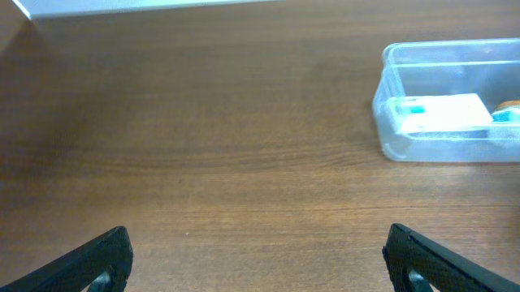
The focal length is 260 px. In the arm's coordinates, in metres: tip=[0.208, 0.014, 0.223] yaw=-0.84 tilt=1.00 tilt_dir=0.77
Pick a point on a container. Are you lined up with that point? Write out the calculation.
Container: pixel (450, 79)
Spot straight below the gripper: (273, 284)
Offset right in the image ~ 0.266 m
Offset up in the image ~ 0.264 m
Image right, in the arm's axes = (cos(yaw), sin(yaw)) = (cos(-0.84), sin(-0.84)) = (0.667, -0.745)
Image up, in the arm's axes = (-sin(yaw), cos(yaw)) = (0.745, 0.667)
Move = offset right * image right + offset up * image up = 0.266 * (0.667, -0.745) + 0.264 * (0.745, 0.667) = (0.374, -0.022) m
Target = tip + move = (0.208, 0.014) + (0.374, -0.022) = (0.582, -0.008) m
Length of the move = sqrt(0.374**2 + (-0.022)**2) = 0.375 m
Lined up (within 0.02 m)? 0.375 >= 0.02, so no
